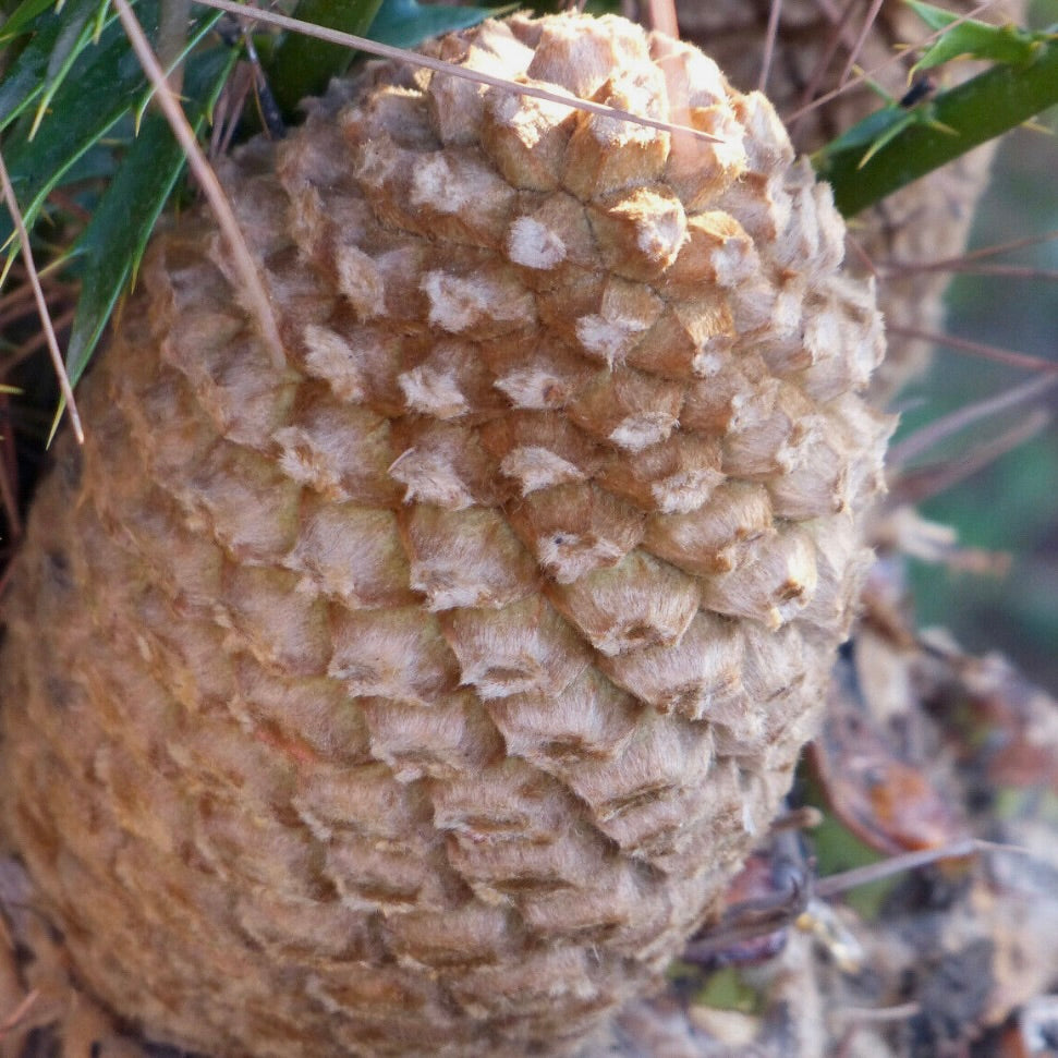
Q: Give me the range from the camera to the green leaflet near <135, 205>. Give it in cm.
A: 52.8 cm.
